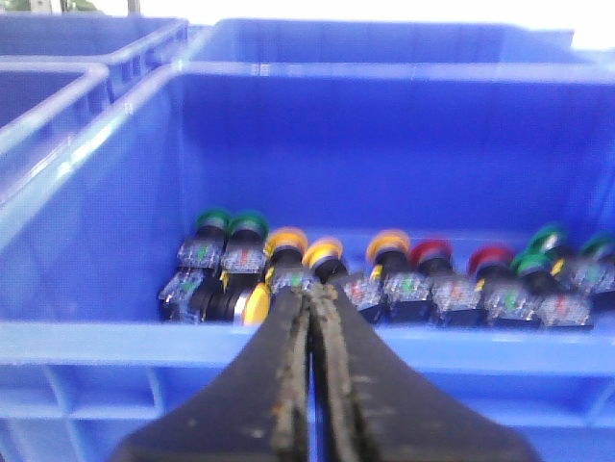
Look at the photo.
the blue crate located at (86, 332) z-depth = 13.7 cm.
depth at the surface at (566, 218) = 47.2 cm.
range to the surface at (516, 406) = 15.5 cm.
the surface at (103, 369) or the surface at (500, 150) in front = The surface at (103, 369).
the surface at (77, 187) camera distance = 23.5 cm.
the surface at (524, 126) camera depth = 42.6 cm.
